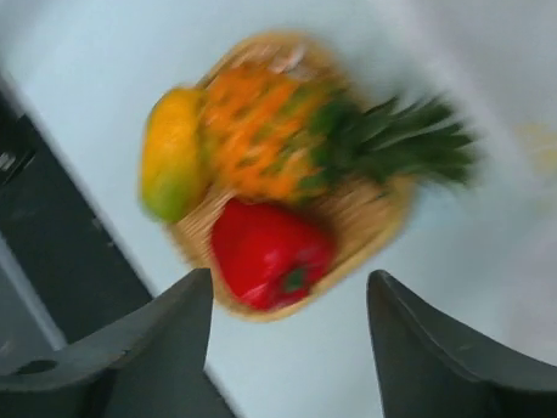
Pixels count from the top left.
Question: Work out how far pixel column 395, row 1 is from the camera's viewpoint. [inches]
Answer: About 14.1 inches.

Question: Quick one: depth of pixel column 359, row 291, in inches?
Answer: About 14.7 inches.

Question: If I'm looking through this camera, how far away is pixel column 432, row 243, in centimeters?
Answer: About 35.1 centimeters.

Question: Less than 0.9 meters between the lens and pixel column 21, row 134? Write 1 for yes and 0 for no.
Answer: 1

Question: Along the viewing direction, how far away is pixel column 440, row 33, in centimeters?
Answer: About 34.7 centimeters.

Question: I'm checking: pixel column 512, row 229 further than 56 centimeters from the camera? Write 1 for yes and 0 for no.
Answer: 0

